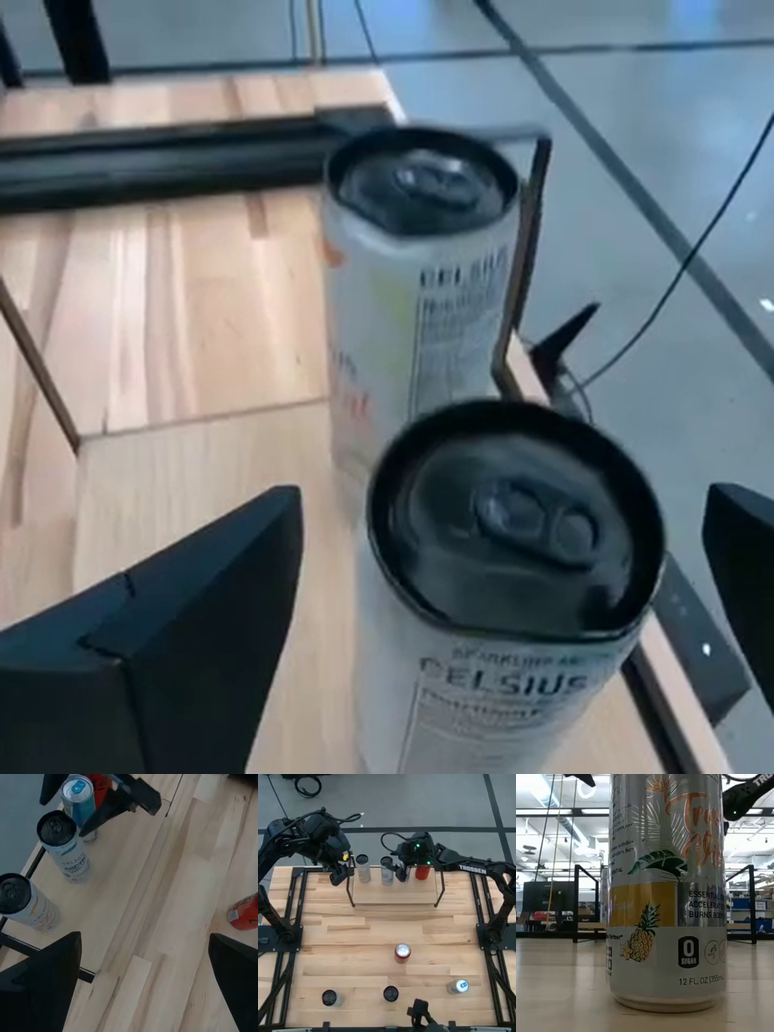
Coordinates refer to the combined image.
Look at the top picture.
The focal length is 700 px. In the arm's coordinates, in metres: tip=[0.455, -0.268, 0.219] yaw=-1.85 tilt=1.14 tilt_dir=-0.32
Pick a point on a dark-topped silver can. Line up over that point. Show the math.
Dark-topped silver can: at (504, 581)
Going straight down, the gripper lands at: (507, 537)
Gap right in the picture ≈ -0.001 m
Gap up in the picture ≈ -0.008 m
Picture right, in the arm's axes = (cos(yaw), sin(yaw)) = (cos(-1.85), sin(-1.85)) = (-0.276, -0.961)
Picture up, in the arm's axes = (-sin(yaw), cos(yaw)) = (0.961, -0.276)
Move = gap right × picture right + gap up × picture up = -0.001 × (-0.276, -0.961) + (-0.008) × (0.961, -0.276) = (-0.007, 0.003) m
Goal = tip + move = (0.455, -0.268) + (-0.007, 0.003) = (0.448, -0.265) m
Distance to move = √((-0.007)² + 0.003²) = 0.008 m
Already lined up (within 0.02 m)? 0.008 < 0.02, so yes
